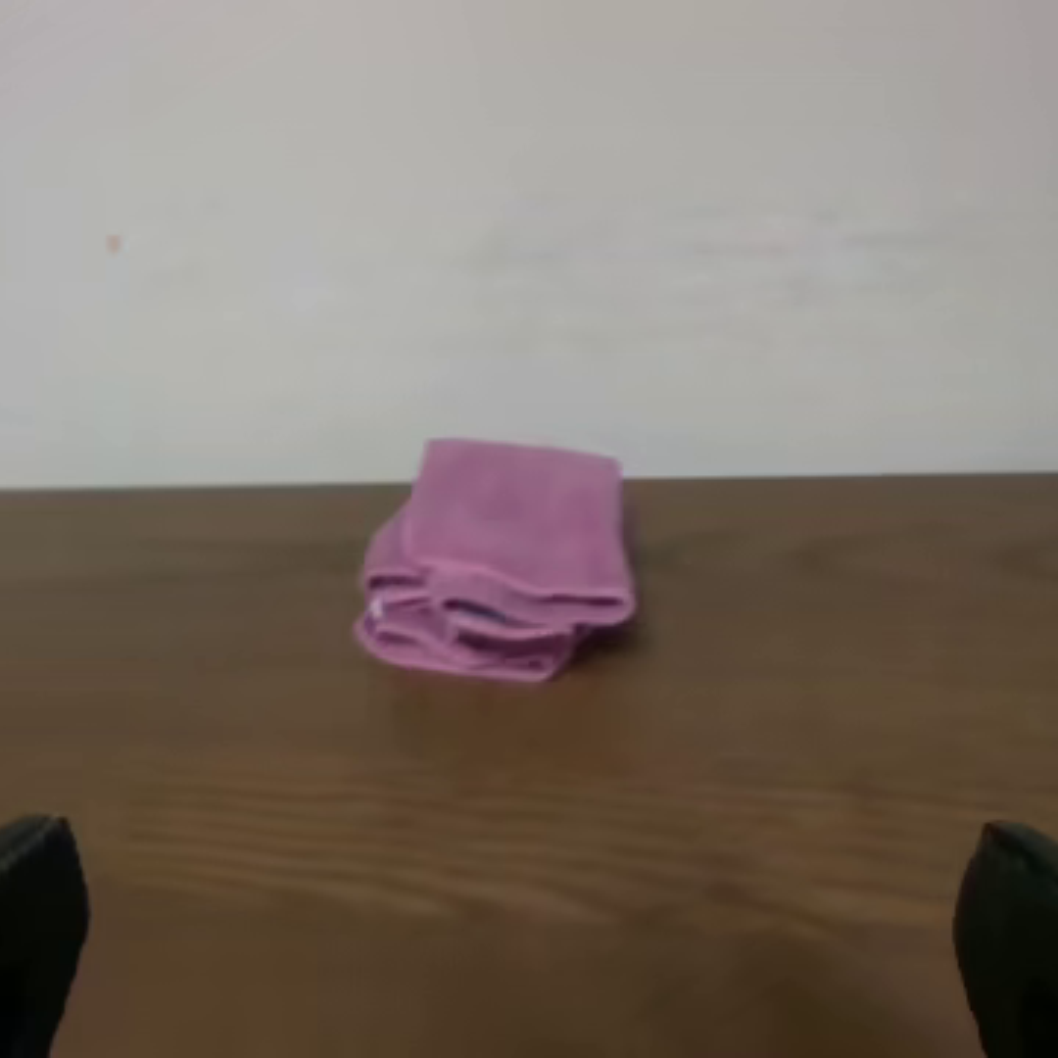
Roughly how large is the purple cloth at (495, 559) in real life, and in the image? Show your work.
Actual size ≈ 13.3 cm
Edges: (372, 545), (629, 575)
Size in pixels = sqrt((629 - 372)^2 + (575 - 545)^2) = 259 px
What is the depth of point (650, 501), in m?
0.620
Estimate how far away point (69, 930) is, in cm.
9.5
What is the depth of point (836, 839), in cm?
37.1
